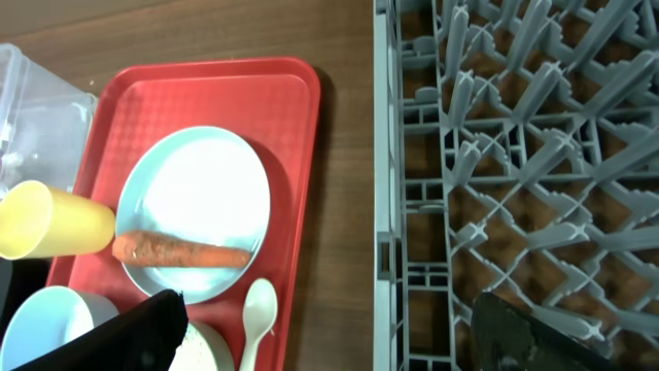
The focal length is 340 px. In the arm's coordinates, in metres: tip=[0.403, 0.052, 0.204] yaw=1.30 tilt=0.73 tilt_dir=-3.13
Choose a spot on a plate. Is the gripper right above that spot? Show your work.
Plate: pixel (196, 194)
Going straight down, the gripper lands at: (371, 291)
Error right in the image: about -0.201 m
Error up in the image: about 0.093 m
Image right, in the arm's axes = (cos(yaw), sin(yaw)) = (cos(1.30), sin(1.30)) = (0.267, 0.964)
Image up, in the arm's axes = (-sin(yaw), cos(yaw)) = (-0.964, 0.267)
Move = error right * image right + error up * image up = -0.201 * (0.267, 0.964) + 0.093 * (-0.964, 0.267) = (-0.143, -0.169) m
New position = tip + move = (0.403, 0.052) + (-0.143, -0.169) = (0.260, -0.117) m
Distance to move = sqrt((-0.143)^2 + (-0.169)^2) = 0.221 m
Lined up (within 0.02 m)? 0.221 >= 0.02, so no
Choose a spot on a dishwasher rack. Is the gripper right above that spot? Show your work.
Dishwasher rack: pixel (554, 155)
Going straight down, the gripper lands at: (371, 291)
Error right in the image: about 0.116 m
Error up in the image: about 0.083 m
Image right, in the arm's axes = (cos(yaw), sin(yaw)) = (cos(1.30), sin(1.30)) = (0.267, 0.964)
Image up, in the arm's axes = (-sin(yaw), cos(yaw)) = (-0.964, 0.267)
Move = error right * image right + error up * image up = 0.116 * (0.267, 0.964) + 0.083 * (-0.964, 0.267) = (-0.049, 0.134) m
New position = tip + move = (0.403, 0.052) + (-0.049, 0.134) = (0.354, 0.186) m
Distance to move = sqrt((-0.049)^2 + 0.134^2) = 0.143 m
Lined up (within 0.02 m)? 0.143 >= 0.02, so no
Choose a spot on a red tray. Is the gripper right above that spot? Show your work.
Red tray: pixel (252, 97)
Going straight down, the gripper lands at: (371, 291)
Error right in the image: about -0.141 m
Error up in the image: about 0.203 m
Image right, in the arm's axes = (cos(yaw), sin(yaw)) = (cos(1.30), sin(1.30)) = (0.267, 0.964)
Image up, in the arm's axes = (-sin(yaw), cos(yaw)) = (-0.964, 0.267)
Move = error right * image right + error up * image up = -0.141 * (0.267, 0.964) + 0.203 * (-0.964, 0.267) = (-0.233, -0.082) m
New position = tip + move = (0.403, 0.052) + (-0.233, -0.082) = (0.170, -0.030) m
Distance to move = sqrt((-0.233)^2 + (-0.082)^2) = 0.247 m
Lined up (within 0.02 m)? 0.247 >= 0.02, so no
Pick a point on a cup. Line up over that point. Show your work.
Cup: pixel (56, 225)
Going straight down, the gripper lands at: (371, 291)
Error right in the image: about -0.302 m
Error up in the image: about 0.051 m
Image right, in the arm's axes = (cos(yaw), sin(yaw)) = (cos(1.30), sin(1.30)) = (0.267, 0.964)
Image up, in the arm's axes = (-sin(yaw), cos(yaw)) = (-0.964, 0.267)
Move = error right * image right + error up * image up = -0.302 * (0.267, 0.964) + 0.051 * (-0.964, 0.267) = (-0.130, -0.278) m
New position = tip + move = (0.403, 0.052) + (-0.130, -0.278) = (0.273, -0.226) m
Distance to move = sqrt((-0.130)^2 + (-0.278)^2) = 0.307 m
Lined up before moving (within 0.02 m)? 0.307 >= 0.02, so no
